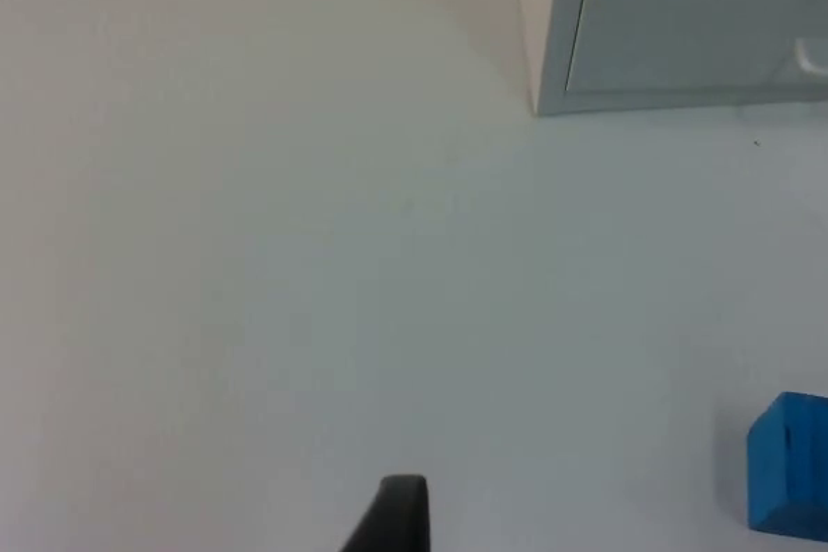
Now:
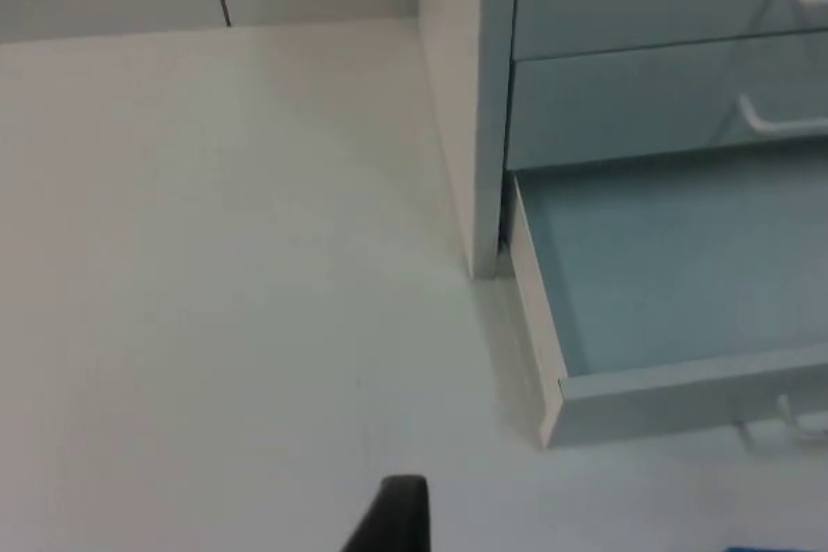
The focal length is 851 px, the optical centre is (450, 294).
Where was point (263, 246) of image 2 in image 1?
[320, 63]
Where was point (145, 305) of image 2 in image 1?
[195, 110]
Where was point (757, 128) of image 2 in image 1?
out of view
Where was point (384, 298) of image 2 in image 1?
[442, 126]
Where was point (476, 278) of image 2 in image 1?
[540, 115]
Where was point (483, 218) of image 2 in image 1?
[558, 42]
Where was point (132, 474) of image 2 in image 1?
[174, 272]
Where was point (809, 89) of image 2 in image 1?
out of view
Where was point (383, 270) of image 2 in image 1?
[443, 98]
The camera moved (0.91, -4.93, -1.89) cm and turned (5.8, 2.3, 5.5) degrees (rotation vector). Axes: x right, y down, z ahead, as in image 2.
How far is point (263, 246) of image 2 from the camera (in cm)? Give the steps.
Same point in image 1: (320, 63)
Lens distortion: small
Without the rotation = (320, 63) rotated by (-5.8, -2.3, -5.5) degrees = (271, 167)
Disparity in y = 167 - 246 = -79 px
Pixels from centre = 167 - 294 = -127 px
Depth = (focal length * move down - pixels from centre * move ahead) / disparity = (851 * (-4.93) - (-127) * (-1.89)) / (-79) = (-4195.43 - 240.03) / (-79) = -4435.46 / (-79) = 56.1 cm
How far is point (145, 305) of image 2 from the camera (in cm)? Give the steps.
Same point in image 1: (195, 110)
Lens distortion: small
Without the rotation = (195, 110) rotated by (-5.8, -2.3, -5.5) degrees = (149, 223)
Disparity in y = 223 - 305 = -82 px
Pixels from centre = 223 - 294 = -71 px
Depth = (focal length * move down - pixels from centre * move ahead) / disparity = (851 * (-4.93) - (-71) * (-1.89)) / (-82) = (-4195.43 - 134.19) / (-82) = -4329.62 / (-82) = 52.8 cm
